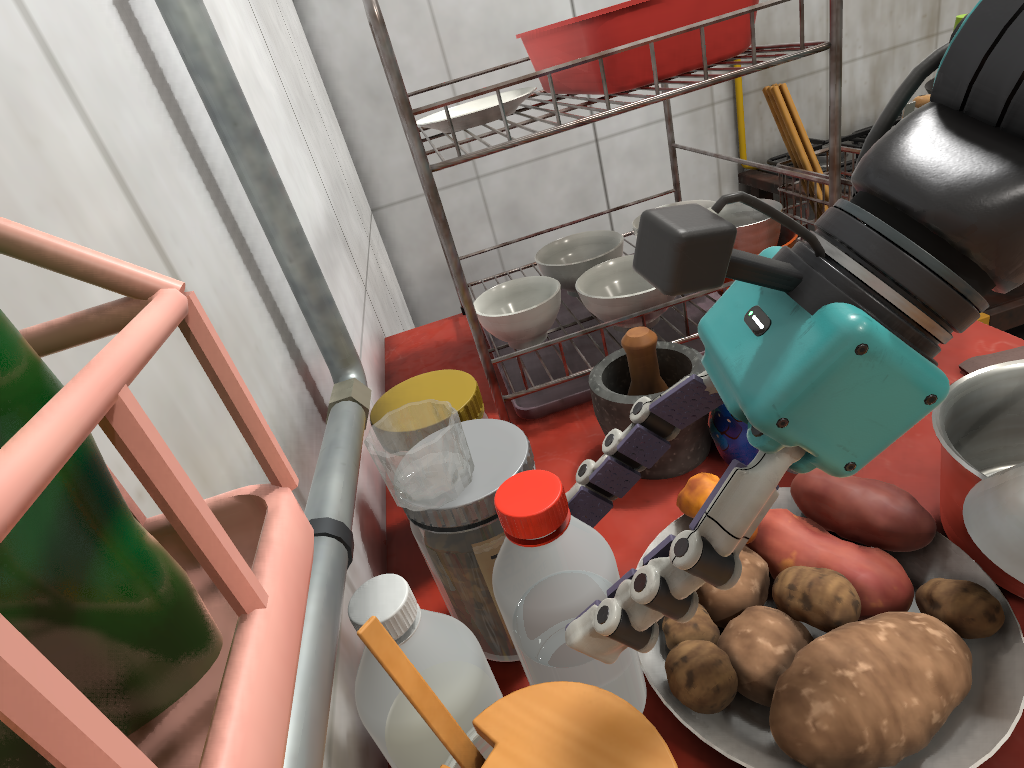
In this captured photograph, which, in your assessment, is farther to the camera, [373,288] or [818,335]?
[373,288]

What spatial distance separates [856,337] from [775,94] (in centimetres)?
56.3

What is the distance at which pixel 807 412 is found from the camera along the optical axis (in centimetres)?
20.4

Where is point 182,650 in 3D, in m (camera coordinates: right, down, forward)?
(-0.038, 0.031, 0.069)

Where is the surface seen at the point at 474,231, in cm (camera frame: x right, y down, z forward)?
(-9.4, -38.0, 149.7)

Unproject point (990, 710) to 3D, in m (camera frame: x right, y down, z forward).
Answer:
(0.222, 0.151, 0.278)

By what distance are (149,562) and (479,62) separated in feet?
4.797

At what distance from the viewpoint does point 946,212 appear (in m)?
0.183

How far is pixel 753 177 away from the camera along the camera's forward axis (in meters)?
1.492

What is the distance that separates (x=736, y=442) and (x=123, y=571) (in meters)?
0.463

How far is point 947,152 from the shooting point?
0.623 feet

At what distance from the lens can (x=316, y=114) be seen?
3.323ft

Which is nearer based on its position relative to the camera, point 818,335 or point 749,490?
point 818,335

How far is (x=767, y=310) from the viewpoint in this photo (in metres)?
0.230

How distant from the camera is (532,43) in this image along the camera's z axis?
674 millimetres

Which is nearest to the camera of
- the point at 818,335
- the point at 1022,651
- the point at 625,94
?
the point at 818,335

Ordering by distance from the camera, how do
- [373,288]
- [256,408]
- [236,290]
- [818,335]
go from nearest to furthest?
[256,408]
[818,335]
[236,290]
[373,288]

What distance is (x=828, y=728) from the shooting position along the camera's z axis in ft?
0.859

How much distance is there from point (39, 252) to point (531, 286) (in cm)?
64.2

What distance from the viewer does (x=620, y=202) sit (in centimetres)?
153.4

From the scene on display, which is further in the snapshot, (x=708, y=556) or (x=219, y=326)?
(x=219, y=326)

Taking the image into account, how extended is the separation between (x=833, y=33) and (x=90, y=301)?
56.1 cm

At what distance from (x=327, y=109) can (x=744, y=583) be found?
1199 millimetres
